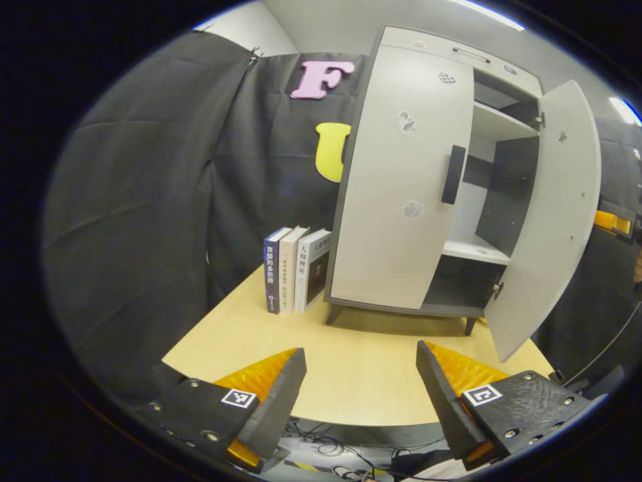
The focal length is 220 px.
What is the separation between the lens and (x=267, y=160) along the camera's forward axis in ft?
2.941

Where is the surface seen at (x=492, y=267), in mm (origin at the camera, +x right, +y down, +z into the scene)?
(525, 95, 499)

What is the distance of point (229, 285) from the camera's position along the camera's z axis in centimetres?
105.5

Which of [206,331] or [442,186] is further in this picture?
[206,331]

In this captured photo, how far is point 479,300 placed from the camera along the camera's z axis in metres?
0.517

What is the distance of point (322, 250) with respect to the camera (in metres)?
0.660

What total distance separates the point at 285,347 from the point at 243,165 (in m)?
0.834

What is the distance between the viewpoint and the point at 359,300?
1.729 ft

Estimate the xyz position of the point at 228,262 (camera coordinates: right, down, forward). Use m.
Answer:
(-0.477, 0.118, 1.014)

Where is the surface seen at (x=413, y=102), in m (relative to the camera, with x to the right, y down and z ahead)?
(0.188, -0.359, 0.348)

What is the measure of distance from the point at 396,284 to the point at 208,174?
36.33 inches

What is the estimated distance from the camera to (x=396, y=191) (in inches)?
16.68

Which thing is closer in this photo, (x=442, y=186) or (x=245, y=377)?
(x=245, y=377)

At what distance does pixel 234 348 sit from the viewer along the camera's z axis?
1.482 feet

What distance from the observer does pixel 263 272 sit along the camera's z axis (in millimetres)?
851

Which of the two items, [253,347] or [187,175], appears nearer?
[253,347]

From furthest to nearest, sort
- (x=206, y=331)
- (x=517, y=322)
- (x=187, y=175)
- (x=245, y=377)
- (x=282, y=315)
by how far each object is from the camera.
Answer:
1. (x=187, y=175)
2. (x=282, y=315)
3. (x=206, y=331)
4. (x=517, y=322)
5. (x=245, y=377)

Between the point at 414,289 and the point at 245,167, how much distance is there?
872 mm

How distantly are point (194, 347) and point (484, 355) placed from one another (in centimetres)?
84.4

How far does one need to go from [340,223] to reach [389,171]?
0.560 feet

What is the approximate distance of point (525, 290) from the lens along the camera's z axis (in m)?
0.321

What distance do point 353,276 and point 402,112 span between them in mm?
455

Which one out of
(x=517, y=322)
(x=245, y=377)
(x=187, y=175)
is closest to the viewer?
(x=245, y=377)
